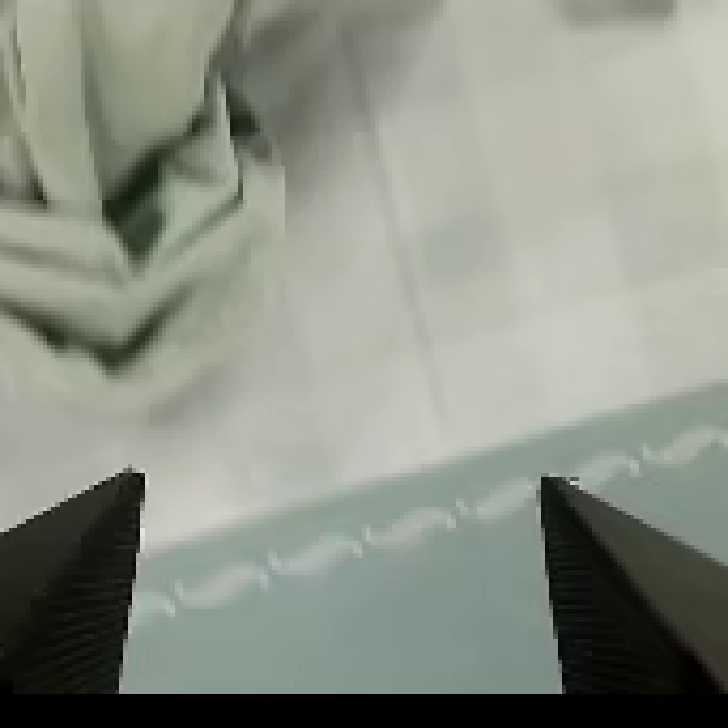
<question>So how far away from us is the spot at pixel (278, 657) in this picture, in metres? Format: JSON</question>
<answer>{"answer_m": 0.366}</answer>
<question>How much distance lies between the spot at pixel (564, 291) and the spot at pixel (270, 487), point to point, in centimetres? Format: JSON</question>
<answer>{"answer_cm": 12.6}</answer>
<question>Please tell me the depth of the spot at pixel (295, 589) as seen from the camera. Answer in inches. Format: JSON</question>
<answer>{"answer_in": 14.4}</answer>
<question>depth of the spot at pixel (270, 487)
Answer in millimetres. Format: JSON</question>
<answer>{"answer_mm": 364}</answer>
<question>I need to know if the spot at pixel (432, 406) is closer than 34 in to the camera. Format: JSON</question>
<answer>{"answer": true}</answer>
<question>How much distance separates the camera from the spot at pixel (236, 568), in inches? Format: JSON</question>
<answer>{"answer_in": 14.3}</answer>
